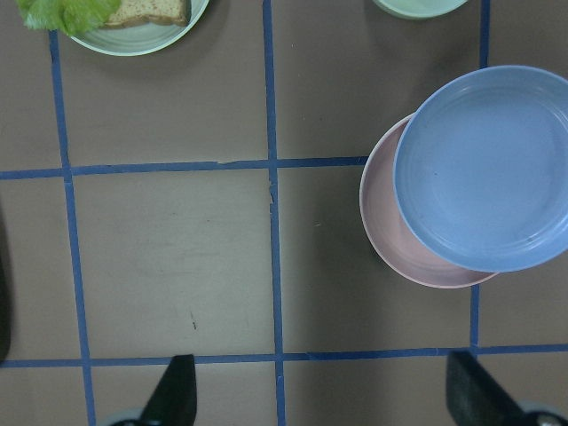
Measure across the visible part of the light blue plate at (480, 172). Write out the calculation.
Physical size ≈ 19.9 cm
Edges: (480, 70), (480, 270)
Apparent size = 270 - 70 = 200 px
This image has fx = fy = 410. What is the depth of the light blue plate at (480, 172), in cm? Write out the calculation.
Depth = focal length * physical size / apparent size = 410 * 19.9 / 200 = 40.8 cm
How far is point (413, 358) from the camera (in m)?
0.51
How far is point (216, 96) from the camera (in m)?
0.47
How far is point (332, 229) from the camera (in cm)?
48.5
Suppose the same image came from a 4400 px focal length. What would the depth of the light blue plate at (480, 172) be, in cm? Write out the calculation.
Depth = focal length * physical size / apparent size = 4400 * 19.9 / 200 = 437.8 cm
